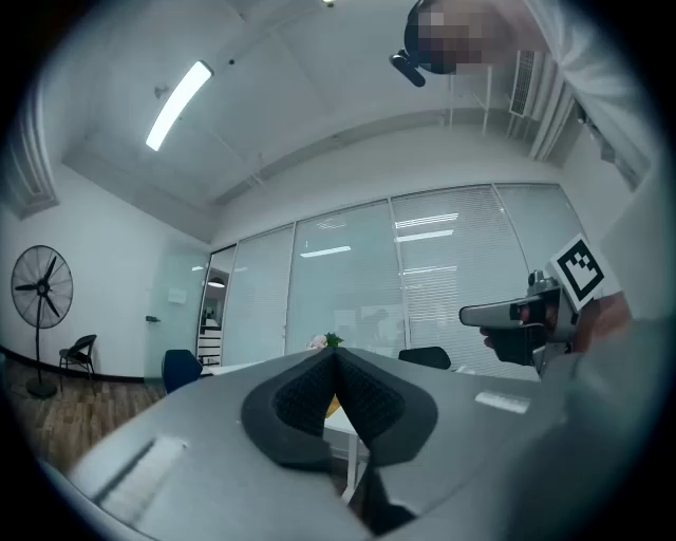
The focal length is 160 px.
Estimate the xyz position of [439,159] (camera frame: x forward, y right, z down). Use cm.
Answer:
(137.4, 111.8, -122.6)

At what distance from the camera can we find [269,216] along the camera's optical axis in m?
2.04

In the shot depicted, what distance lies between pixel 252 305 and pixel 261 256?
619 mm

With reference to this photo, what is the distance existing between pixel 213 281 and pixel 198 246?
675 millimetres

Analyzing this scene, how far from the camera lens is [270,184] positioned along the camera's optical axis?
233.3 centimetres

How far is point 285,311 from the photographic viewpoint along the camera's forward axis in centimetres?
146.9

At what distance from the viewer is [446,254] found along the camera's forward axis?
3.670ft

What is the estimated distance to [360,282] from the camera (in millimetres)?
1302

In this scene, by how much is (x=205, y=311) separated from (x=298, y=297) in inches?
82.15

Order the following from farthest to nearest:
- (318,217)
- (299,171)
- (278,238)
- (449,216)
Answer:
(299,171) → (278,238) → (318,217) → (449,216)

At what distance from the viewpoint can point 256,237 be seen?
6.696 feet

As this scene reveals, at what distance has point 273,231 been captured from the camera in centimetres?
193.4

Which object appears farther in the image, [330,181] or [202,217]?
[202,217]

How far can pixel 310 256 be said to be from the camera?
157.7cm

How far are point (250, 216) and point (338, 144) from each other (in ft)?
5.53

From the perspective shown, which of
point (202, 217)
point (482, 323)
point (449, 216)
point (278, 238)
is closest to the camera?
point (482, 323)

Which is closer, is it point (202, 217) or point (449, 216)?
point (449, 216)

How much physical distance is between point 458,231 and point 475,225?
17.9 cm

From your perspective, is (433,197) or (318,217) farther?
(318,217)

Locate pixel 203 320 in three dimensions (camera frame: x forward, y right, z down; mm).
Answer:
(2150, -2290, 864)

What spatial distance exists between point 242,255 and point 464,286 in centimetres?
253.6

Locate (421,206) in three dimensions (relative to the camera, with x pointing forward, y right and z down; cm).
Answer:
(130.8, 76.3, -58.1)

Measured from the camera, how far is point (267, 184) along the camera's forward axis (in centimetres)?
237.9
